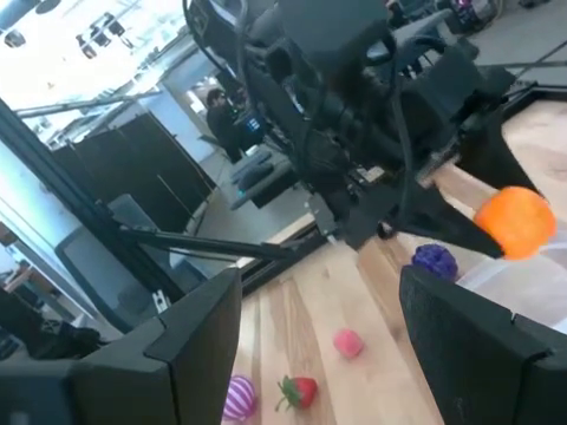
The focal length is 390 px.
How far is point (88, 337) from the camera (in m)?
0.769
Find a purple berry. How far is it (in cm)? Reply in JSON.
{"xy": [431, 257], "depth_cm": 42.2}
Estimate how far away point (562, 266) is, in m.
0.358
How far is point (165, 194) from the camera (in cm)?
452.4
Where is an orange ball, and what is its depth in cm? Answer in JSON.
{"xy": [515, 217], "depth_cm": 26.3}
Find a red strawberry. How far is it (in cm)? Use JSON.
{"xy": [298, 387], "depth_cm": 41.2}
